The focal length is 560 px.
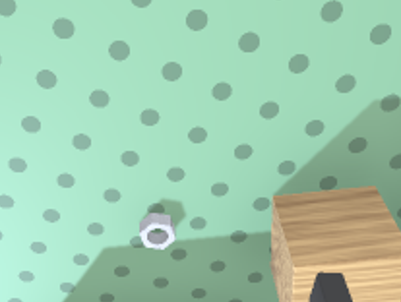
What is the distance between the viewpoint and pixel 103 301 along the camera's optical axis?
244 mm

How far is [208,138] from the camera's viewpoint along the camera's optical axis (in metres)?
0.202

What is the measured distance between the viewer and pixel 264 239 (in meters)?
0.232

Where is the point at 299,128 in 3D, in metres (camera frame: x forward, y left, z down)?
(0.204, -0.035, -0.007)

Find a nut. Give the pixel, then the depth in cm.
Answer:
(157,236), 22.3 cm

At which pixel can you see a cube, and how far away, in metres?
(337, 244), 0.194 metres

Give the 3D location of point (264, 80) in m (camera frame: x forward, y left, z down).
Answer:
(0.192, -0.021, -0.023)

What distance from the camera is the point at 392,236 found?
0.643 ft

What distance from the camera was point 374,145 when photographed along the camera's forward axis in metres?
0.211

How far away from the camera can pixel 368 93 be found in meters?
0.199

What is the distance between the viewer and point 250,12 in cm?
17.9

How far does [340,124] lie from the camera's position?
0.670 feet
